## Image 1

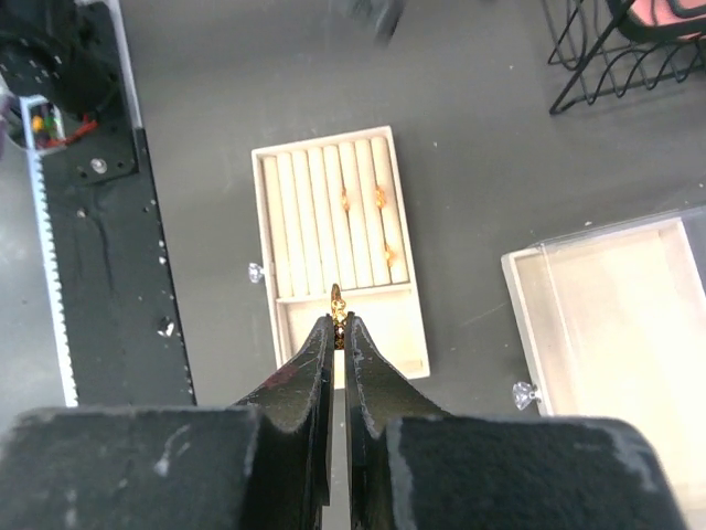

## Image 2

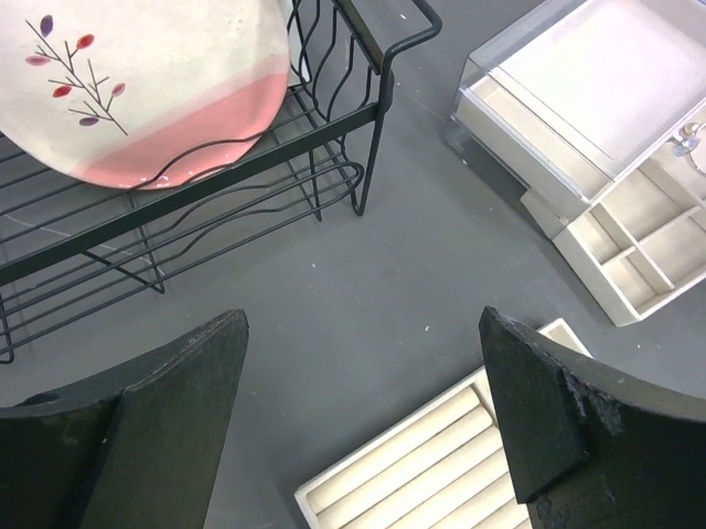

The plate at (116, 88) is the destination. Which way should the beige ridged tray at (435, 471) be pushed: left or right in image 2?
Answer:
left
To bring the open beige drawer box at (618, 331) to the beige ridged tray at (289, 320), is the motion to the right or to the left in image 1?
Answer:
left
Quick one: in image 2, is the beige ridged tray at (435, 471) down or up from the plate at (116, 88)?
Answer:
down
